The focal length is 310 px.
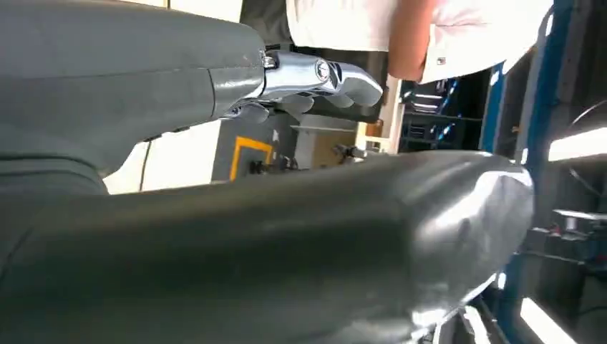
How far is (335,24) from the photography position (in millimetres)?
823

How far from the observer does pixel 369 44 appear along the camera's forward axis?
876 mm

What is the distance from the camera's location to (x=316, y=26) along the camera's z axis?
83.2cm

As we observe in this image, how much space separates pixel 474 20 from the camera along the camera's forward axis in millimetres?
770

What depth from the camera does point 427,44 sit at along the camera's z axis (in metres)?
0.795

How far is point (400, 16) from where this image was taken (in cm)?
77.6

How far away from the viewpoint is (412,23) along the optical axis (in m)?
0.767

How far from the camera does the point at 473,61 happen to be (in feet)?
2.674

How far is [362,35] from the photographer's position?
848 mm
